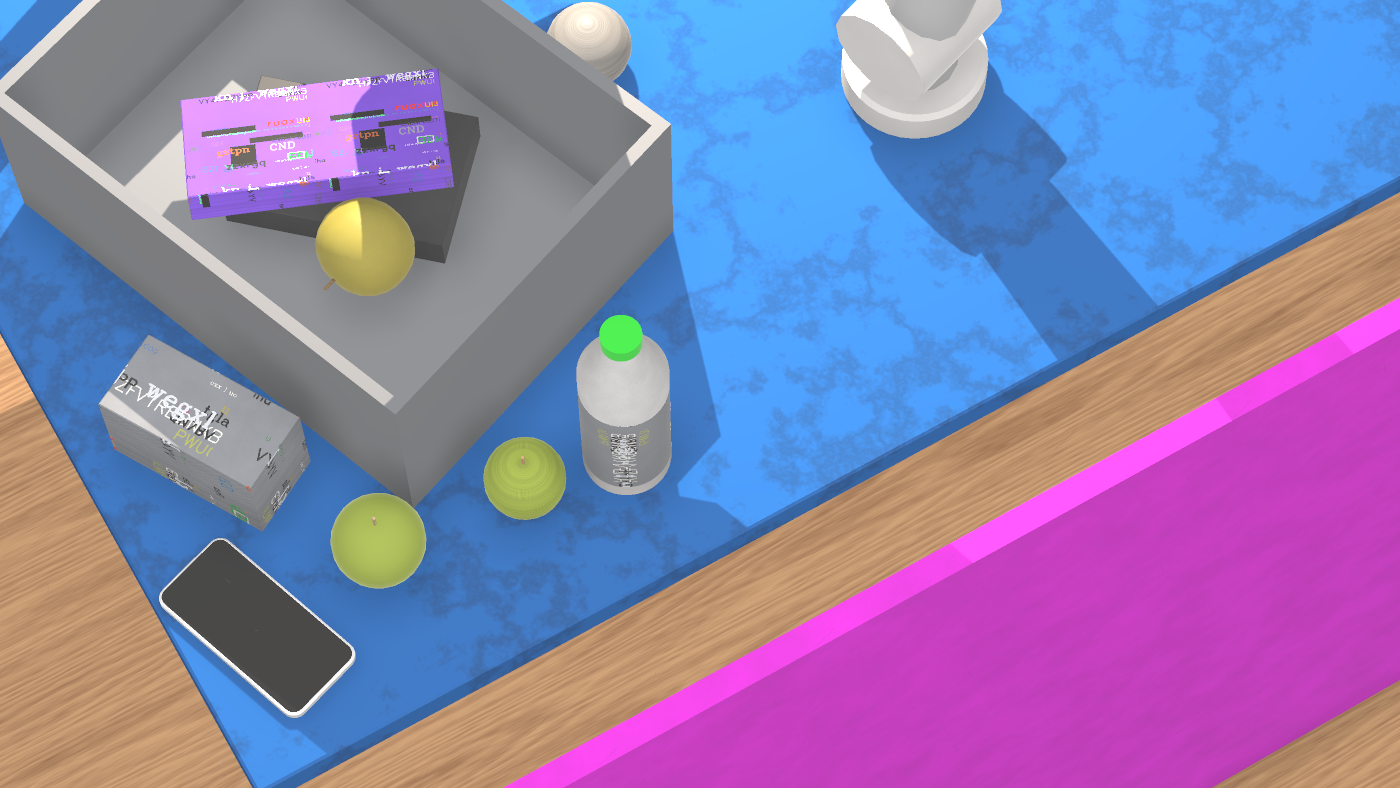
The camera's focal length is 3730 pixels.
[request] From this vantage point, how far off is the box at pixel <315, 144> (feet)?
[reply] 9.1 ft
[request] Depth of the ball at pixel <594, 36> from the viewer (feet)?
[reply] 9.4 ft
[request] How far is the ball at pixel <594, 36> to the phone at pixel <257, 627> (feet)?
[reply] 1.7 ft
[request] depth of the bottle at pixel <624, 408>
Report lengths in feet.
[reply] 8.6 ft
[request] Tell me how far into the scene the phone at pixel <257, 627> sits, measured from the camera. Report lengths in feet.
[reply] 8.9 ft
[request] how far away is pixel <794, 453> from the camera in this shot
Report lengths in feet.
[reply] 9.1 ft
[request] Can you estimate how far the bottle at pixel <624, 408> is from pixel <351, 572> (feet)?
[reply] 0.8 ft
